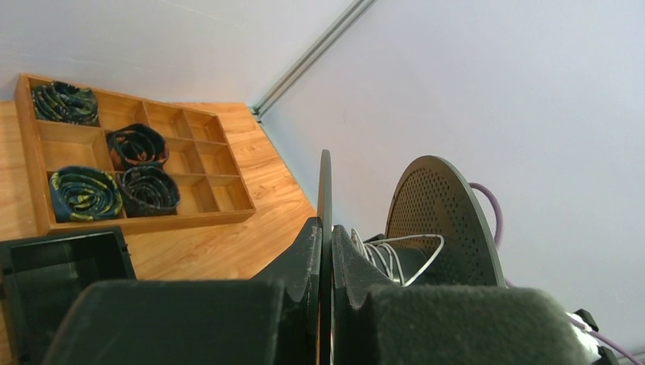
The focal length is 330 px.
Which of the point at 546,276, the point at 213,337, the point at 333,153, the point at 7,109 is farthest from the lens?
the point at 333,153

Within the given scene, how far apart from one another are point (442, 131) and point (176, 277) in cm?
65.9

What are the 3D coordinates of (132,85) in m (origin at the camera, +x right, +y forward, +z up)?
(-0.385, 0.639, 0.197)

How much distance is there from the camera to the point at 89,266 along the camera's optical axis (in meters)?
0.451

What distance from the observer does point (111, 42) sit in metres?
0.528

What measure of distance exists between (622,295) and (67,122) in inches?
43.26

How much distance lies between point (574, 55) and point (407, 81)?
34.4 centimetres

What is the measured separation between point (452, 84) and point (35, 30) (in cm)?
77.1

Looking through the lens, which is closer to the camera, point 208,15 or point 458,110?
point 208,15

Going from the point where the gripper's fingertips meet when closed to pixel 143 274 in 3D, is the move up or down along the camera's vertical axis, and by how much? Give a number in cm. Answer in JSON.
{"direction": "down", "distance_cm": 11.9}

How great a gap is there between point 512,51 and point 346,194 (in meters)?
0.536

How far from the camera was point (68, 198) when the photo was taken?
450 mm

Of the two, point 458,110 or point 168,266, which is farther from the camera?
point 458,110

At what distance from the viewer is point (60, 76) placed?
526mm

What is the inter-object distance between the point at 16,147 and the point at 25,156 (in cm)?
2.1

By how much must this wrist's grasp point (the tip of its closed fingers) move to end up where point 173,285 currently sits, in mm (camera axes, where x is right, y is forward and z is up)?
(-15, -115, 8)

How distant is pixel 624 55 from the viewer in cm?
62.4

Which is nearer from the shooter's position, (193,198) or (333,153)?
(193,198)

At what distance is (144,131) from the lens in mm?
557

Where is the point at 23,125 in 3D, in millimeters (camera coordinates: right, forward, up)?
(-443, 472, 88)

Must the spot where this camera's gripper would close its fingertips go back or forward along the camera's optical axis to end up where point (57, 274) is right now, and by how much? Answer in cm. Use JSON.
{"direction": "forward", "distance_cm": 27.2}

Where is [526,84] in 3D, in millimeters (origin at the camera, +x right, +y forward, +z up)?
(431, 706, 221)

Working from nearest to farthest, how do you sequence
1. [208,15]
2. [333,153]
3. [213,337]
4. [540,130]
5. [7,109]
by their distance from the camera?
[213,337] < [7,109] < [208,15] < [540,130] < [333,153]

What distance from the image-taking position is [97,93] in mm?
566

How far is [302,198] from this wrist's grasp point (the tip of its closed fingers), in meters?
0.776

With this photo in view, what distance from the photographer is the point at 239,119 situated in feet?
2.970

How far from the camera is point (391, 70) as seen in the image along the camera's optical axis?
836 mm
